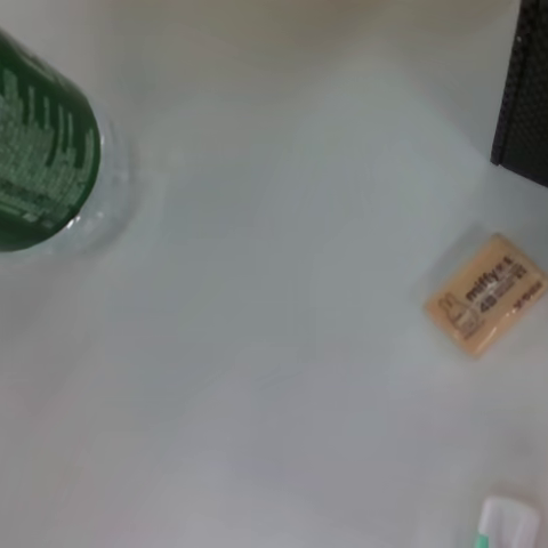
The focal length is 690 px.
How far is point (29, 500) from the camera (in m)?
0.23
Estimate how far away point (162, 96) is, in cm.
24.2
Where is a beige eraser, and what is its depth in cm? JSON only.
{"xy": [490, 293], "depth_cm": 20.3}
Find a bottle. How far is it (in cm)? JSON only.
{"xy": [43, 160], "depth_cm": 18.5}
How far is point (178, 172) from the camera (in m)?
0.24
